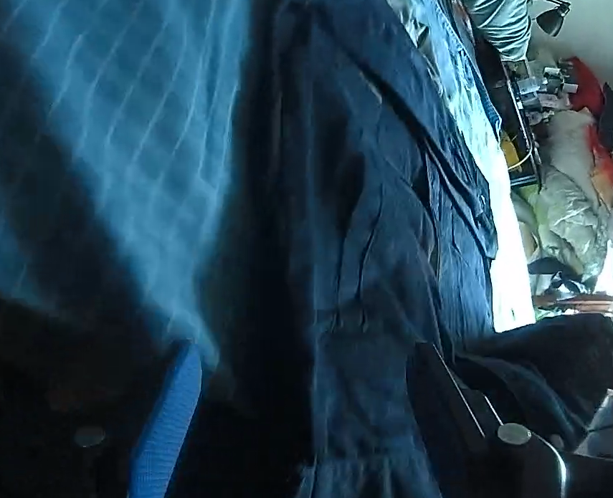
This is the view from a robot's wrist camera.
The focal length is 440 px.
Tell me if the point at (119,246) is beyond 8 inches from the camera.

No.

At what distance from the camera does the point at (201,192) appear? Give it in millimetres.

Approximately 169 millimetres.

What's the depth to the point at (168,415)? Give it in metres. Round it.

Approximately 0.10 metres.

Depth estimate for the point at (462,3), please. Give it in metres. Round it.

It's roughly 1.49 metres from the lens.

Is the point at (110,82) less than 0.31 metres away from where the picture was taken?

Yes.

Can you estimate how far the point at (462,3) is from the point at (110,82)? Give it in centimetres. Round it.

Roughly 178 centimetres in a straight line.

